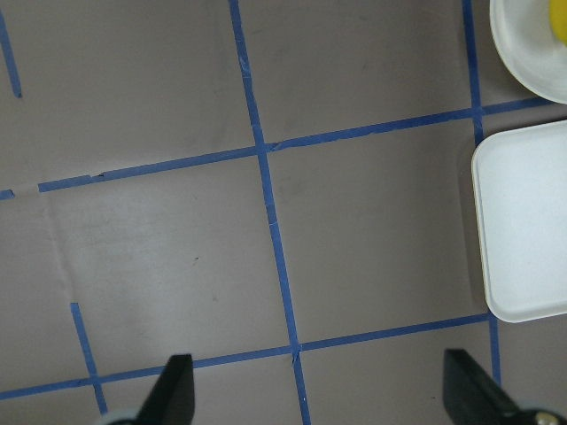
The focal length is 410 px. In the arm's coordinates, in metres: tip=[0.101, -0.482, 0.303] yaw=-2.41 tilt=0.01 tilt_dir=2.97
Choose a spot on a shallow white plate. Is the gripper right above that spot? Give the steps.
Shallow white plate: pixel (518, 164)
Spot straight below the gripper: (295, 231)
Gap right in the picture ≈ 0.248 m
Gap up in the picture ≈ 0.070 m
Picture right, in the arm's axes = (cos(yaw), sin(yaw)) = (cos(-2.41), sin(-2.41)) = (-0.744, -0.668)
Picture up, in the arm's axes = (-sin(yaw), cos(yaw)) = (0.668, -0.744)
Move = gap right × picture right + gap up × picture up = 0.248 × (-0.744, -0.668) + 0.070 × (0.668, -0.744) = (-0.138, -0.218) m
Goal = tip + move = (0.101, -0.482) + (-0.138, -0.218) = (-0.037, -0.700) m
Length of the move = √((-0.138)² + (-0.218)²) = 0.258 m
Lined up (within 0.02 m)? 0.258 ≥ 0.02, so no
